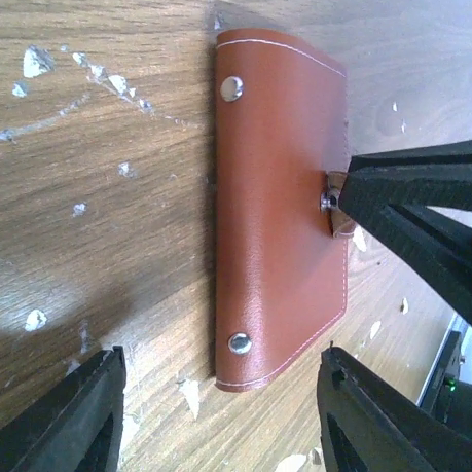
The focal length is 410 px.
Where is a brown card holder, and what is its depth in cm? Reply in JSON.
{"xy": [281, 266], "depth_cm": 12.9}
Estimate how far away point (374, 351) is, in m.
0.26
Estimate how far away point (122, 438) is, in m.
0.10
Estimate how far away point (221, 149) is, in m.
0.12
